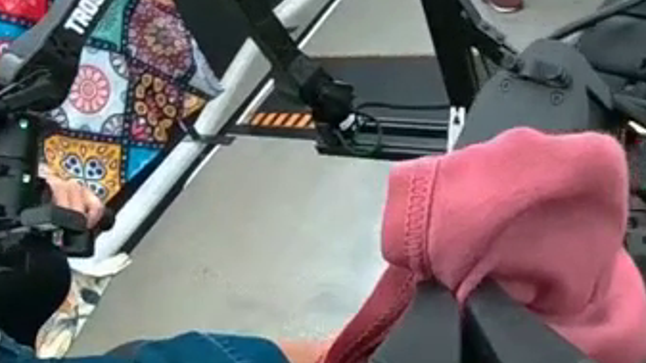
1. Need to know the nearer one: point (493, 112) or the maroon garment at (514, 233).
the maroon garment at (514, 233)
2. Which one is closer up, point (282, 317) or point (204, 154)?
point (282, 317)
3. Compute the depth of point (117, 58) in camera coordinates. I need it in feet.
8.2 feet
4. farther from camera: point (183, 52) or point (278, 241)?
point (183, 52)
